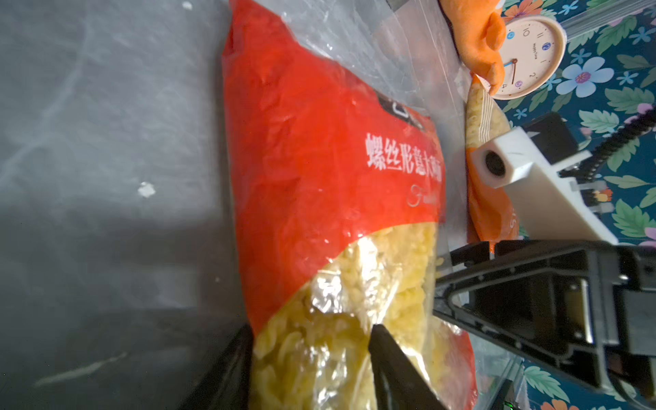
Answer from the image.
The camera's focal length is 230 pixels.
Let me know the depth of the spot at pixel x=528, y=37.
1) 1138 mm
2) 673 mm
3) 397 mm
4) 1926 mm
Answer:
3) 397 mm
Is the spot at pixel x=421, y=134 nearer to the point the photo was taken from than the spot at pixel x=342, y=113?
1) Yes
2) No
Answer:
2) No
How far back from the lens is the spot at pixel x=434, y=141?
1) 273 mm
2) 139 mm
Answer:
2) 139 mm
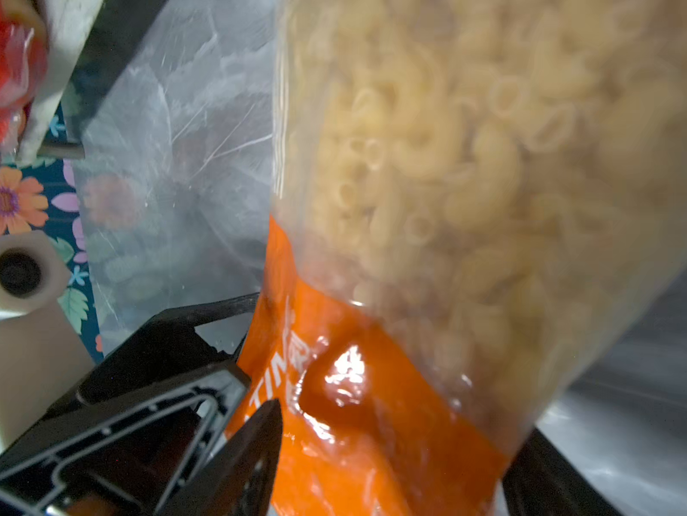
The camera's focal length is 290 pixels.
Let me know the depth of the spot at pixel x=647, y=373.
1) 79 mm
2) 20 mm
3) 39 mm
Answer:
1) 79 mm
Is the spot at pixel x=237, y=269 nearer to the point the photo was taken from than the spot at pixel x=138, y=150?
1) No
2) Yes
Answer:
2) Yes
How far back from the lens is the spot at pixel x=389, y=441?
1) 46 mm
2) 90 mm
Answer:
2) 90 mm
